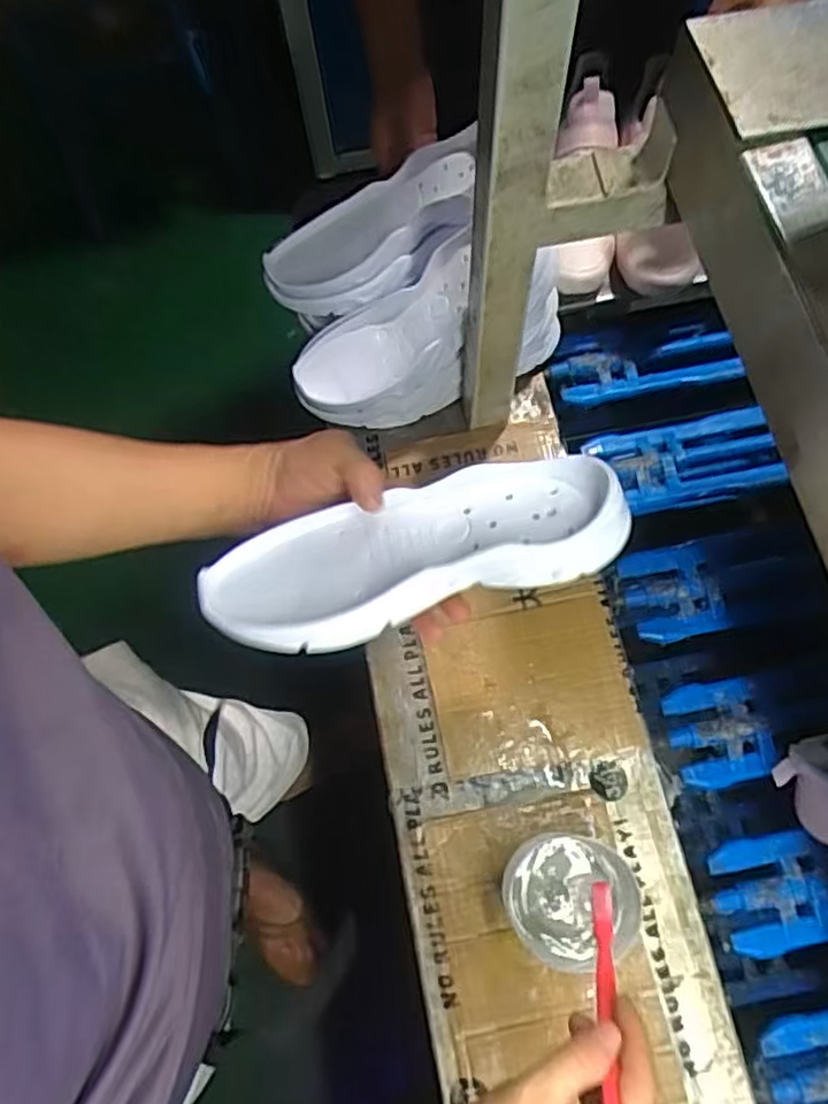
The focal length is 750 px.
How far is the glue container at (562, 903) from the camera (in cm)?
59.5
